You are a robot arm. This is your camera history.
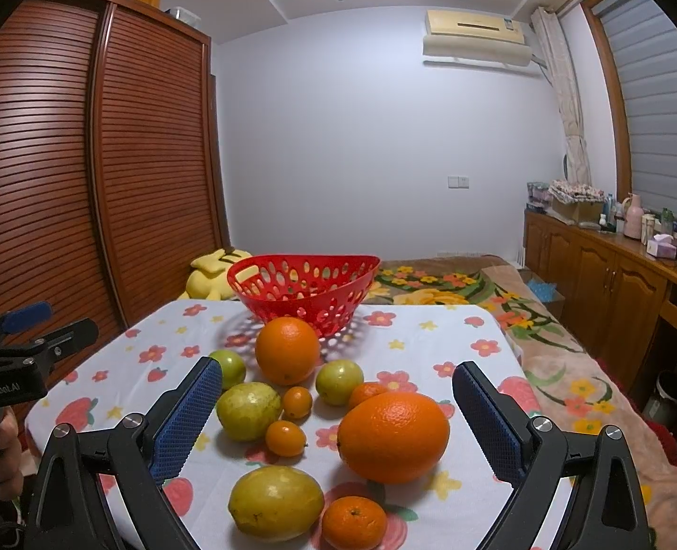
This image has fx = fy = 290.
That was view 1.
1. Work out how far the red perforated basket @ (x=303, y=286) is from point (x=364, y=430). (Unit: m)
around 0.40 m
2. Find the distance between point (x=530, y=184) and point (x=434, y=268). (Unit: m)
around 1.29 m
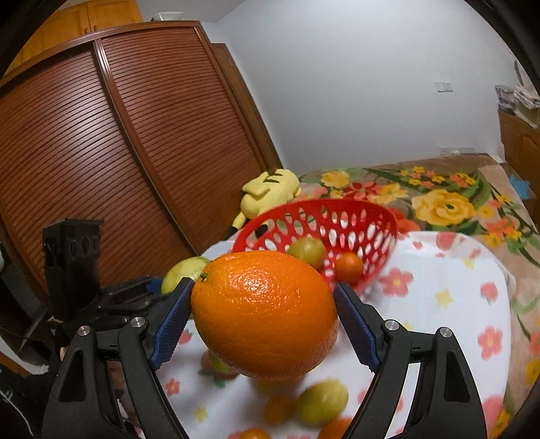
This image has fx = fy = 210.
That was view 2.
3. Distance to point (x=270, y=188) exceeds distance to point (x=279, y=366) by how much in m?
around 1.04 m
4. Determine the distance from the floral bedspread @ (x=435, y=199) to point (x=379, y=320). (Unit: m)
around 0.98 m
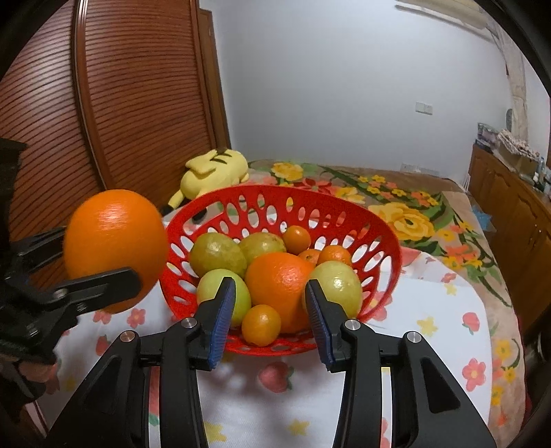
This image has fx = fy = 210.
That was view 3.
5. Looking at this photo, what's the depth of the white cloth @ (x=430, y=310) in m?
around 0.20 m
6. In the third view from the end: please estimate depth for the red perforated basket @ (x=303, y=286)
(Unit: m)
around 0.57 m
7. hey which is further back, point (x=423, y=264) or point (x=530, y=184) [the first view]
point (x=530, y=184)
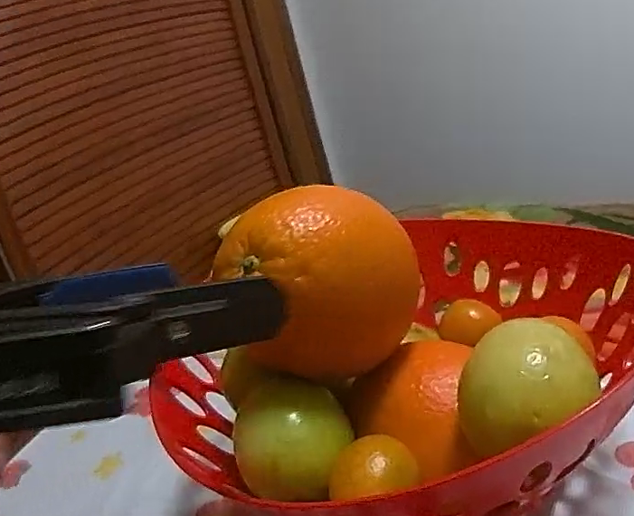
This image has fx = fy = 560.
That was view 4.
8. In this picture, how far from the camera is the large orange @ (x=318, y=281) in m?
around 0.19 m
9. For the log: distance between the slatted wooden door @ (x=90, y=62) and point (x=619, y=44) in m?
around 1.62 m
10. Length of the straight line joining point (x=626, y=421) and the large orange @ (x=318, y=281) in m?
around 0.19 m
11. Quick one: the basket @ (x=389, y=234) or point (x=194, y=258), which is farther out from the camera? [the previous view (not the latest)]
point (x=194, y=258)
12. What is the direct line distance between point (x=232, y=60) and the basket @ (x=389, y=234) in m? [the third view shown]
around 2.24 m
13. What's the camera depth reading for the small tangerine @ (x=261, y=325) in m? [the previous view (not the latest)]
around 0.15 m
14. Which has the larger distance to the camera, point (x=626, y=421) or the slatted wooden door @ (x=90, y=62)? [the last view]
the slatted wooden door @ (x=90, y=62)
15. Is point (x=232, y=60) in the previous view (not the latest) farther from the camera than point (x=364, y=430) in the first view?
yes
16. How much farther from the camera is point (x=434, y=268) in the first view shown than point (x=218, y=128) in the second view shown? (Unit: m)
0.41 m
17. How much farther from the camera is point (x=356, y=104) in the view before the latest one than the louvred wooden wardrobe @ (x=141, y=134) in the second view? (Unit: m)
0.78 m
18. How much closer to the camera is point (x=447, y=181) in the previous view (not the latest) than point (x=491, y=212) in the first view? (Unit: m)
1.10 m
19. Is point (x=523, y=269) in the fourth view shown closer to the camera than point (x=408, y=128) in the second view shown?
yes
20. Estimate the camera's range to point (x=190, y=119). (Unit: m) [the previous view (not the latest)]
around 0.96 m
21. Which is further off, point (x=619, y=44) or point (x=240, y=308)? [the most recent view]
point (x=619, y=44)
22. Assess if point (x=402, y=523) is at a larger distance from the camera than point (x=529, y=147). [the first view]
no
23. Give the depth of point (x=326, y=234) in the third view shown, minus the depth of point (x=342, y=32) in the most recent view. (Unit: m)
-1.88 m
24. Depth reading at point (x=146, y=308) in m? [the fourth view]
around 0.13 m
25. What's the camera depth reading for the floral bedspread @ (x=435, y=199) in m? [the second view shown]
around 0.71 m
